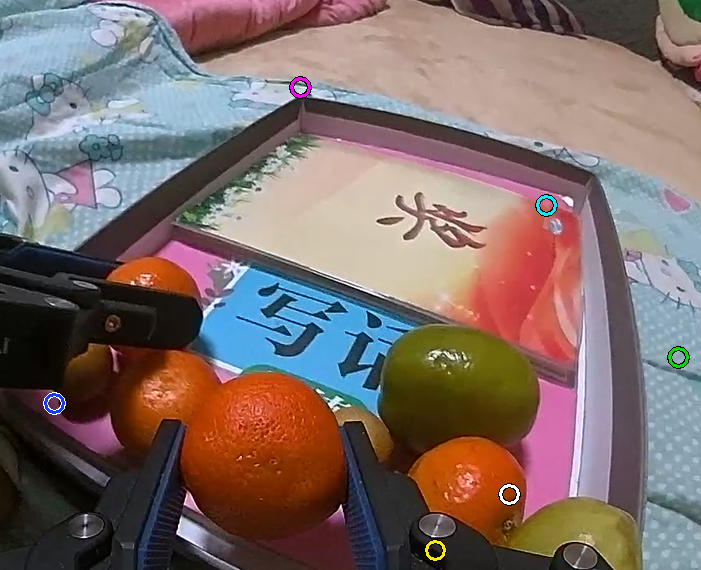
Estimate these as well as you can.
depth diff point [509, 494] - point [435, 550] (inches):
1.7
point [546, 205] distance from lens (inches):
11.5
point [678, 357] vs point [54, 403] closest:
point [54, 403]
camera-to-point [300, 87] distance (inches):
17.3
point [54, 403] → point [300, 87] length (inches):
14.9
